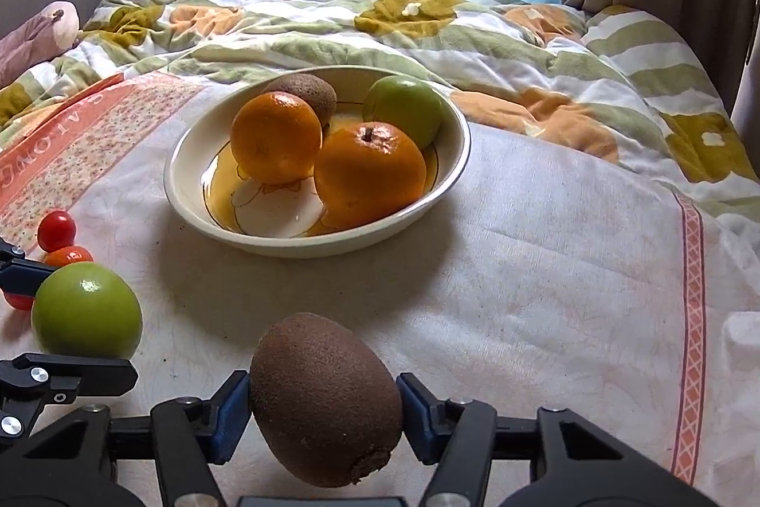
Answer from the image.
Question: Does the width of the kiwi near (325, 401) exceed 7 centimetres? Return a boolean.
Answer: false

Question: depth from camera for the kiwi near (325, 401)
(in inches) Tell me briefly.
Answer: The camera sees the kiwi near (325, 401) at a depth of 5 inches.

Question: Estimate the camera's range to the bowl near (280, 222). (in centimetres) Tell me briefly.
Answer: From the viewpoint of this photo, the bowl near (280, 222) is 26 centimetres away.

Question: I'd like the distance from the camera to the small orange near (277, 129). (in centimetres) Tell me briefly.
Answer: Along the camera's viewing axis, the small orange near (277, 129) is 25 centimetres out.

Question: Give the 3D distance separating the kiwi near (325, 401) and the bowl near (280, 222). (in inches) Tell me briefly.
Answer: The real-world distance between the kiwi near (325, 401) and the bowl near (280, 222) is approximately 6 inches.

